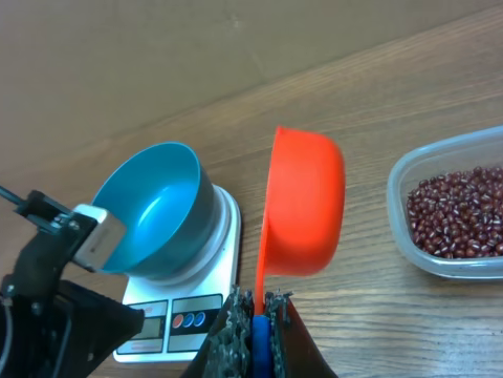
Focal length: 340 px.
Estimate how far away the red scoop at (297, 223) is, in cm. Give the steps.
True span ~ 2.6 cm
Edge pixels: (263, 219), (339, 229)
Span in the image = sqrt((339 - 263)**2 + (229 - 219)**2) = 77 px
Depth = focal length * true span / span in the image = 340 * 2.6 / 77 = 11.5 cm
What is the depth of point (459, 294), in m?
0.288
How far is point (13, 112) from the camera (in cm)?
70.0
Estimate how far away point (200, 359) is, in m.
0.060
